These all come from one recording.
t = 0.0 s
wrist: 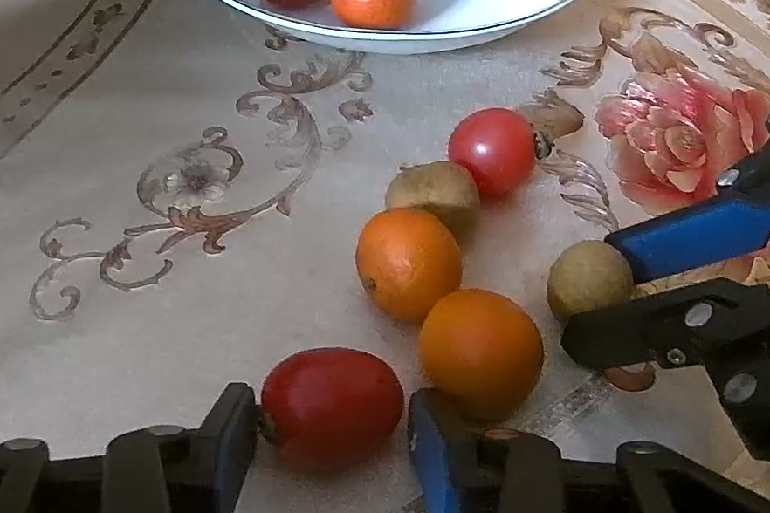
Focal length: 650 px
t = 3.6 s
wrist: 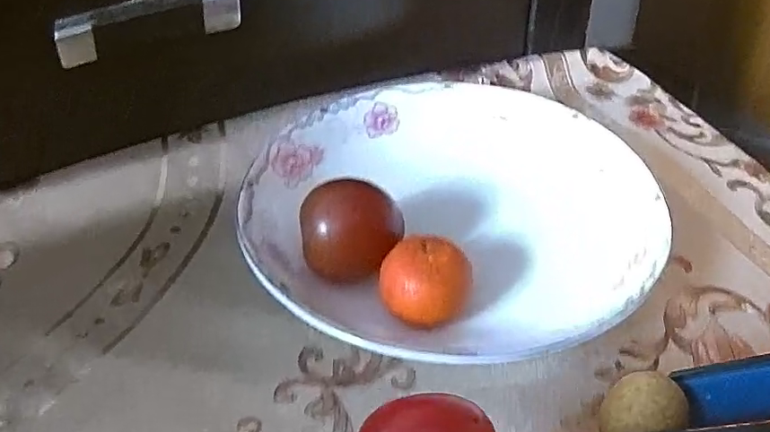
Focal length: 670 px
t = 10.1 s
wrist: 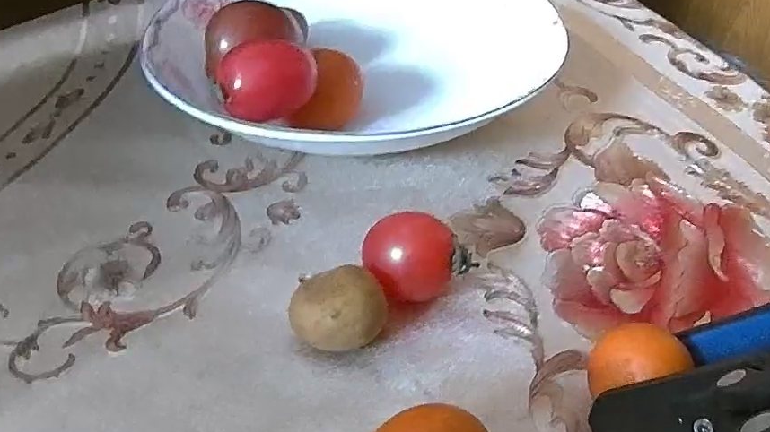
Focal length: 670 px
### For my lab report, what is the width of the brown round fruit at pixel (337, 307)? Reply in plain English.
Around 2.9 centimeters across.

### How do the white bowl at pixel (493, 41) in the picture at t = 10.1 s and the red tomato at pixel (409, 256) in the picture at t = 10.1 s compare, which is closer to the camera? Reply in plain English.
the red tomato

